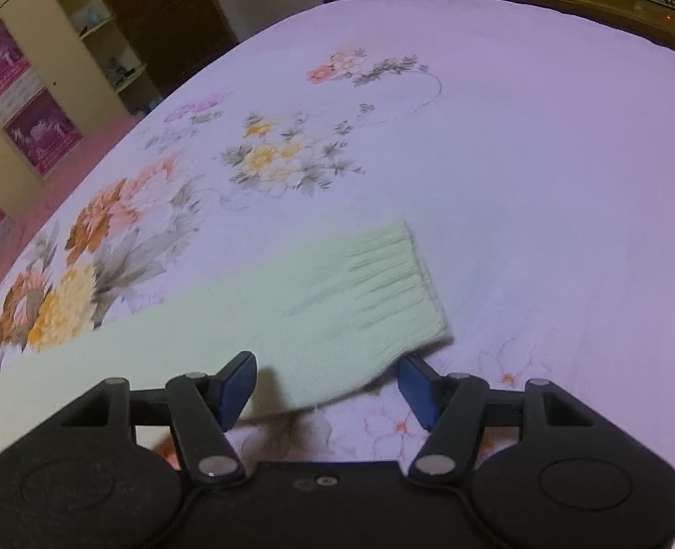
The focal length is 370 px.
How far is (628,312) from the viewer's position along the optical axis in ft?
0.416

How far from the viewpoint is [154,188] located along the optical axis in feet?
1.020

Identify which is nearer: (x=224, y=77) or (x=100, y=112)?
(x=224, y=77)

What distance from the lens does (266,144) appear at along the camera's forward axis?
0.283 m

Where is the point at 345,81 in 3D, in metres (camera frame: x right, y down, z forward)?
(0.008, -0.174, 0.302)

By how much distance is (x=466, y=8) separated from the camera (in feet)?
1.105

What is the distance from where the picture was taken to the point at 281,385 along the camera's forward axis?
163 mm

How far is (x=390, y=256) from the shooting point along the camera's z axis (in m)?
0.184

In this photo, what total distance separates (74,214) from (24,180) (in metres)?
2.208

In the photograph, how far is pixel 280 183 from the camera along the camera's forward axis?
248 mm

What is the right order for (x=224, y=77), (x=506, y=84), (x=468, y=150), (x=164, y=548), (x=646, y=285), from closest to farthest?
(x=164, y=548)
(x=646, y=285)
(x=468, y=150)
(x=506, y=84)
(x=224, y=77)

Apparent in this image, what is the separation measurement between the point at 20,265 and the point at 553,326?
0.567m

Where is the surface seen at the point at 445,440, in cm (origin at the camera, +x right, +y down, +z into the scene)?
(2.1, 3.3, 6.5)

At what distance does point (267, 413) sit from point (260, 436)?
0.45 inches

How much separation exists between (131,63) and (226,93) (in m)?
2.678

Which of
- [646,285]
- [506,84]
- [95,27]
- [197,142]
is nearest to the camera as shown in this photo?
[646,285]

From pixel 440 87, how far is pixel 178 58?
2.984 metres

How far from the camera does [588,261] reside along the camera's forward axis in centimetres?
14.6

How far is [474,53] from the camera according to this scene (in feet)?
0.893

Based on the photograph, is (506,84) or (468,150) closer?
(468,150)

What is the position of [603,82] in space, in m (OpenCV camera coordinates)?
(0.212, -0.152, 0.206)

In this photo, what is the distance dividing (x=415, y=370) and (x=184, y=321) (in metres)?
0.147

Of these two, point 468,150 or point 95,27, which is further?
point 95,27
